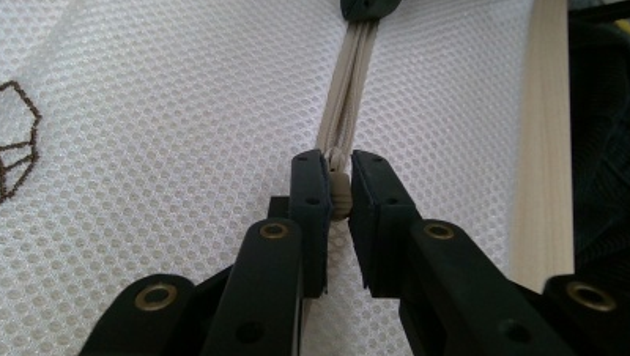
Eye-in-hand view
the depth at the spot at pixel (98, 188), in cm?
11.7 centimetres
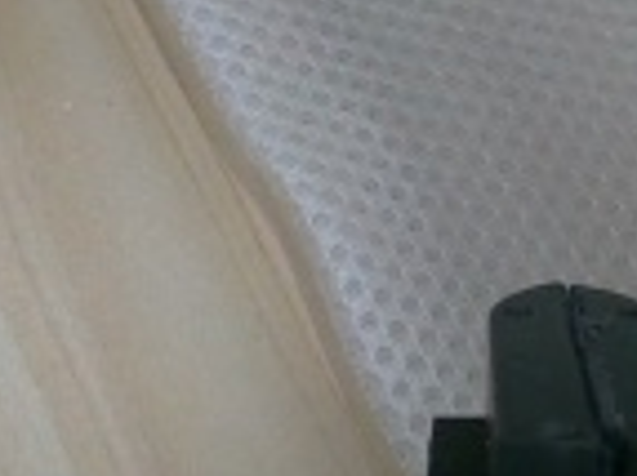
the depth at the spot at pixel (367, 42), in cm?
14.9 centimetres
